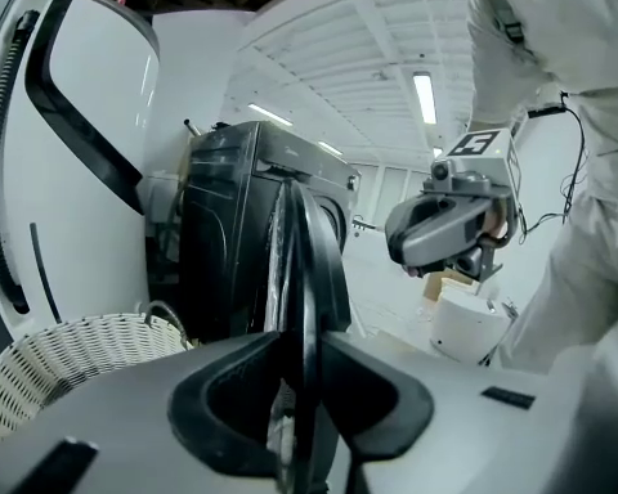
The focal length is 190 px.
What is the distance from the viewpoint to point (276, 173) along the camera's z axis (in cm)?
46.4

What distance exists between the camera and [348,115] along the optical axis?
3.501 meters

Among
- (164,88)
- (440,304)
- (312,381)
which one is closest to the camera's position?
(312,381)

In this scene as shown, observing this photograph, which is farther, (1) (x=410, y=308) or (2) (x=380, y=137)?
(2) (x=380, y=137)

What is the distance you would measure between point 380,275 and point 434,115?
2.590 m

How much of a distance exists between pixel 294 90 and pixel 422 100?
84.95 inches

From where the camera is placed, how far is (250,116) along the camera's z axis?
11.868 ft

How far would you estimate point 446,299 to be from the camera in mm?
1599

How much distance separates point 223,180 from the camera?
0.489 meters

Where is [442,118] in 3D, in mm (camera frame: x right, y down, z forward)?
(2308, -2147, 2595)

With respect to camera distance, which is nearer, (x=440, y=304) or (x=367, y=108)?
(x=440, y=304)

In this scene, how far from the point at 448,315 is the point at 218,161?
2.095 m

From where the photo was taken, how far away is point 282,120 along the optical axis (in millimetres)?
3819

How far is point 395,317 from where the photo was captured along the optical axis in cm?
206.3

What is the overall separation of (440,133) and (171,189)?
441.0cm

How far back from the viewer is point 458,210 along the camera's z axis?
0.495 feet

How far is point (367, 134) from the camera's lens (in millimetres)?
4191

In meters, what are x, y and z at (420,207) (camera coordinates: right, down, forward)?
(0.119, -0.041, 0.191)

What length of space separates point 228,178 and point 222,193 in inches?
2.02

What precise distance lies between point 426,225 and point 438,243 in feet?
0.060

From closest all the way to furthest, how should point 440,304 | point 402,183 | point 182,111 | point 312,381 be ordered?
point 312,381
point 182,111
point 440,304
point 402,183

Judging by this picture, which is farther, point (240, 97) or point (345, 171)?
point (240, 97)

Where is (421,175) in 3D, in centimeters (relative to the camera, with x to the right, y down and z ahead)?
(318.6, -197.6, 489.0)
